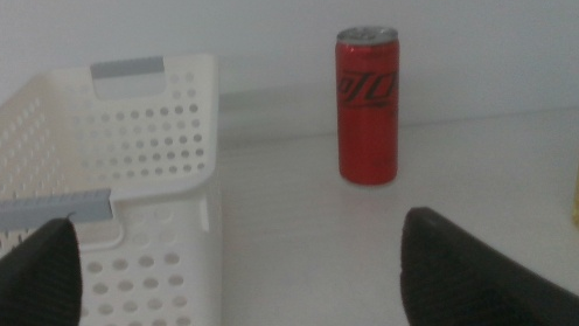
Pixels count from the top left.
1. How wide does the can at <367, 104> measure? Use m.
0.053 m.
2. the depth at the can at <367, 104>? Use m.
0.466 m.
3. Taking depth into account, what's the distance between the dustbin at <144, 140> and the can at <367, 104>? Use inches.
8.9 in.
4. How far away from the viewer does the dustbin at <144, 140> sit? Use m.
0.544 m.
